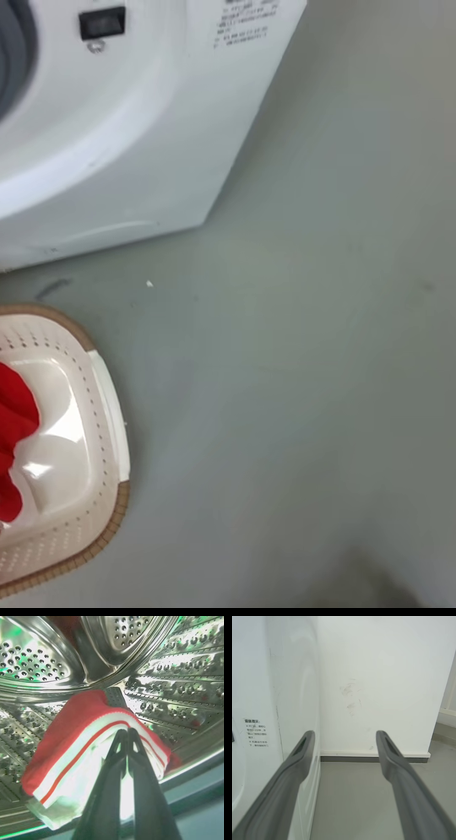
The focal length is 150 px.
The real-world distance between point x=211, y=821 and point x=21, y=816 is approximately 16 cm.
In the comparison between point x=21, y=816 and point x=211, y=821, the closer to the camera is point x=211, y=821.
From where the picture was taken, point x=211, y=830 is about 11 cm away.
